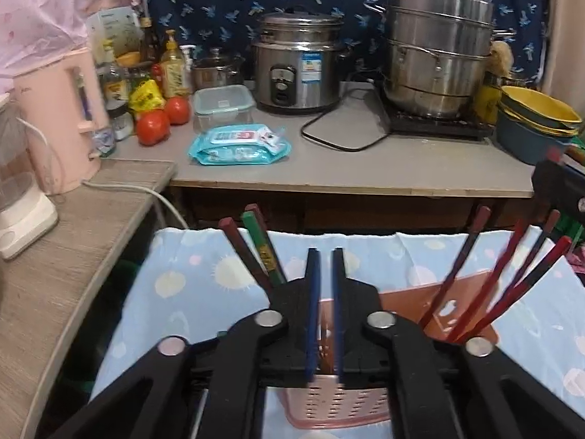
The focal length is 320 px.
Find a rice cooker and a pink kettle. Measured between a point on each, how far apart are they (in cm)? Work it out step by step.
Rice cooker: at (300, 67), depth ≈ 75.0 cm
Pink kettle: at (64, 119), depth ≈ 41.1 cm
Difference in the image plane ≈ 43.4 cm
Depth difference = 75.0 - 41.1 = 33.9 cm
Distance = √(difference in the image plane² + depth difference²) = √(43.4² + 33.9²) = 55.1 cm
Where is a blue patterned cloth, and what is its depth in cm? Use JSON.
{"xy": [203, 283], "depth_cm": 37.6}
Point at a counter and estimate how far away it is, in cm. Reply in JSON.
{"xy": [352, 165], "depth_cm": 62.5}
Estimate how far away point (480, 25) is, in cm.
61.5
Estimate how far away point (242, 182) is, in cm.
56.3
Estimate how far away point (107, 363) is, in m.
0.250
